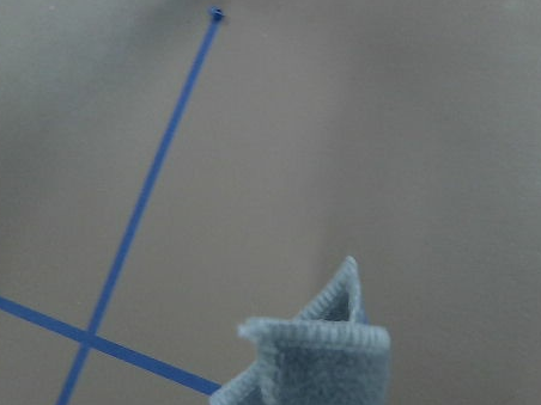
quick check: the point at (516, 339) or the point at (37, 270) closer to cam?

point at (516, 339)

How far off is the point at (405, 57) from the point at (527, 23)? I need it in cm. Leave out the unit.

10

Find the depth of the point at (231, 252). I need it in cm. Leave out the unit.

46

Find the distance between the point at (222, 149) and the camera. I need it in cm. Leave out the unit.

50

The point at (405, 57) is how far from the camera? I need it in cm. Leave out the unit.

47

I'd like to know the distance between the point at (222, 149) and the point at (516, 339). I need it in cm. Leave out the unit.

28

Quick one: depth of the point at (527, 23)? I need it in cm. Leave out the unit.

45

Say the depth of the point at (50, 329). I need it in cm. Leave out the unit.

49

